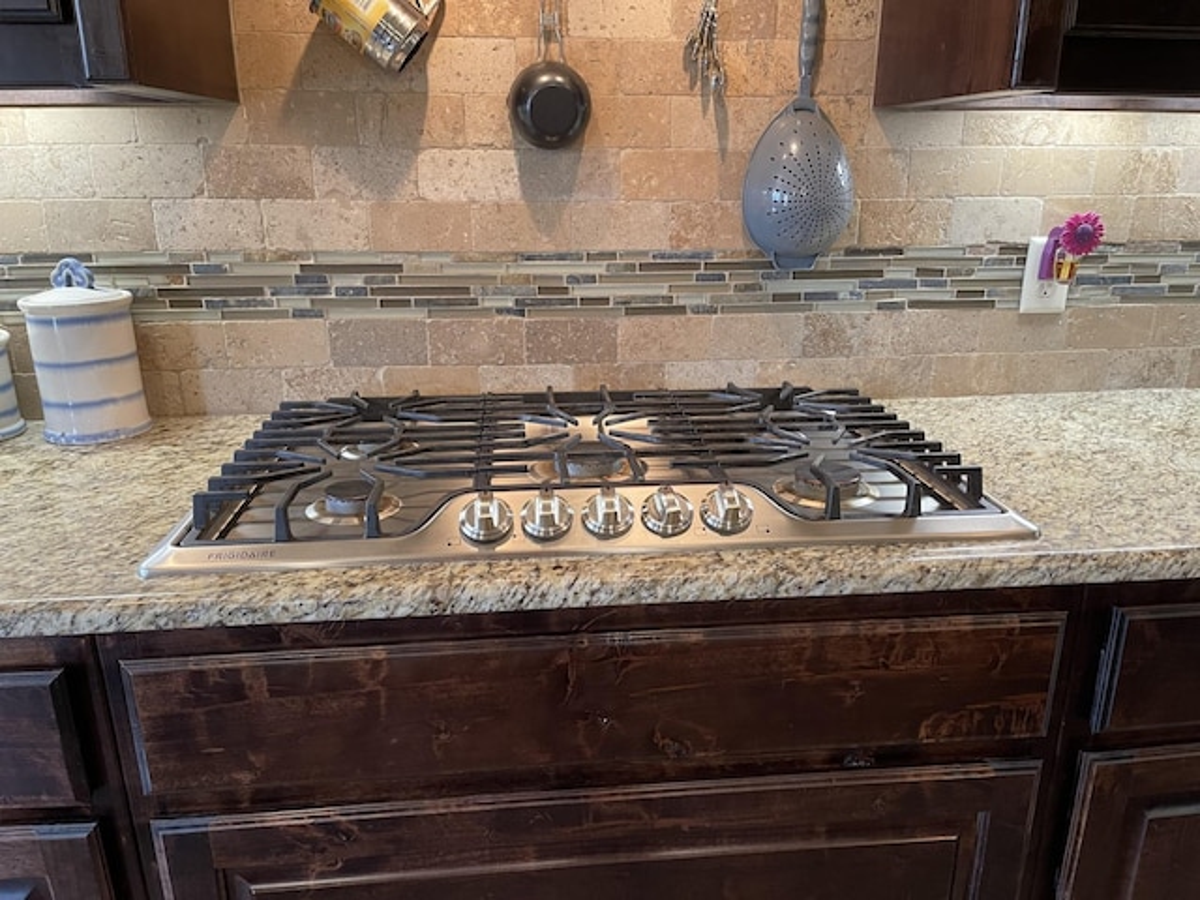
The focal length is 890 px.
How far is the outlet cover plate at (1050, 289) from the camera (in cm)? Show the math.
Edge pixels: (1047, 236), (1038, 314)
Actual size ≈ 13.4 cm
Apparent size = √((1047 - 1038)² + (314 - 236)²) = 79 px
Depth = focal length · actual size / apparent size = 890 · 13.4 / 79 = 151.0 cm
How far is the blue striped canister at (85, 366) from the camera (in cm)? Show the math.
Edge pixels: (71, 287), (97, 444)
Actual size ≈ 22.6 cm
Apparent size = √((97 - 71)² + (444 - 287)²) = 159 px
Depth = focal length · actual size / apparent size = 890 · 22.6 / 159 = 126.5 cm
